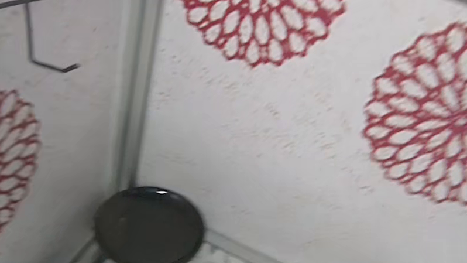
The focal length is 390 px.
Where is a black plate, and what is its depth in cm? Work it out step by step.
Position in the image: (149, 229)
Opposite edges: (93, 229), (205, 229)
Size in the image = 205 - 93 = 112 px
Physical size ≈ 14.9 cm
Distance = focal length × physical size / size in the image = 390 × 14.9 / 112 = 51.9 cm
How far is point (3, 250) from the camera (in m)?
0.41
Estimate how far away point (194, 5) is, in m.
0.47
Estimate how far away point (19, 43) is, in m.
0.33
